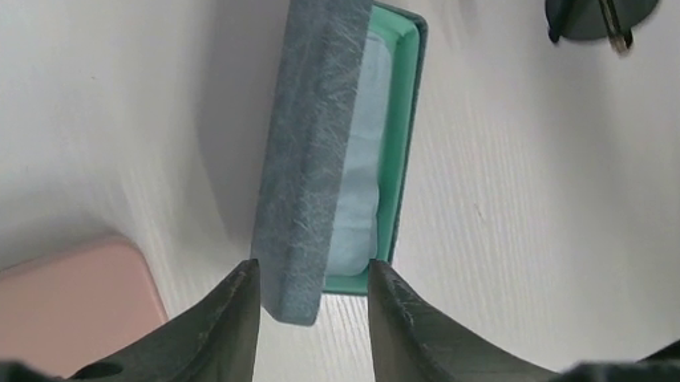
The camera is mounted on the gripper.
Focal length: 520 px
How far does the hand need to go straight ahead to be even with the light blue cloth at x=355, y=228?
4.1 inches

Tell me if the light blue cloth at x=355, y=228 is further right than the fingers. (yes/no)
yes

